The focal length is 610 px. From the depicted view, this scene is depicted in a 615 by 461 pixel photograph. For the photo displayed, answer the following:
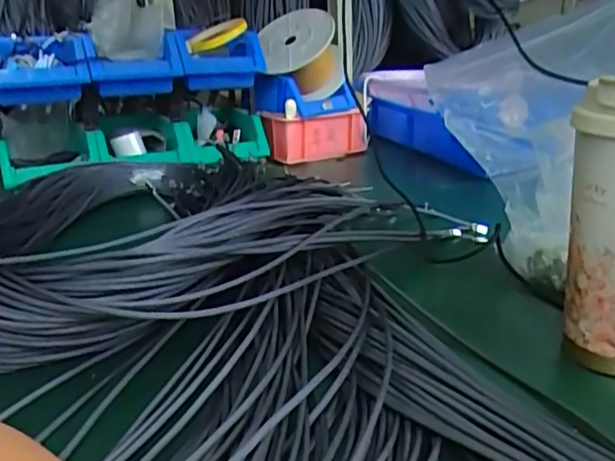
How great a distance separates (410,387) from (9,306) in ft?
0.863

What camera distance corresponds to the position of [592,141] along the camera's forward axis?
37.0cm

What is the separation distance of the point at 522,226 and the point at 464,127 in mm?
107

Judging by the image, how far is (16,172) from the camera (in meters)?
0.805

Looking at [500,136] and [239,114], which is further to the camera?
[239,114]

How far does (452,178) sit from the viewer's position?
84.5cm

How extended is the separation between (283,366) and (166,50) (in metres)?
0.766

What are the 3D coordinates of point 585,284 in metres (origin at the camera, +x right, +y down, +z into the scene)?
(0.181, 0.035, 0.397)

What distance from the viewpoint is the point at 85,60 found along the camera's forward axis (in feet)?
2.729

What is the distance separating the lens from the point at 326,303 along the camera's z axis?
0.447 metres

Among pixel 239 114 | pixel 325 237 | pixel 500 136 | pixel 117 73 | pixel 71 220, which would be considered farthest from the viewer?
pixel 239 114

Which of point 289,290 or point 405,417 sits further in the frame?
point 289,290

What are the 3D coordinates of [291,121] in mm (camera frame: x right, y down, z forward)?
(-25, -174, 970)

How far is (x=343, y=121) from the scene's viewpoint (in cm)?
100.2

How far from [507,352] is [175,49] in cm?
71.9

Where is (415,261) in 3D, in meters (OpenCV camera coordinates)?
(0.100, 0.029, 0.560)

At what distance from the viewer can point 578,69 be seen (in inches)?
20.12

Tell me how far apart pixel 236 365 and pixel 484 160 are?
322 millimetres

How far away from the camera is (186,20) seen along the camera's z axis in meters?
1.387

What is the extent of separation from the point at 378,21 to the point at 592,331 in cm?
104.6

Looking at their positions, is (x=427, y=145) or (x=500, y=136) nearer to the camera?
(x=500, y=136)

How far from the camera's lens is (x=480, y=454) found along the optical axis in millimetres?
318

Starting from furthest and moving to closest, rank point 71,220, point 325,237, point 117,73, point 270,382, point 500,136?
point 117,73 > point 71,220 > point 500,136 > point 325,237 > point 270,382
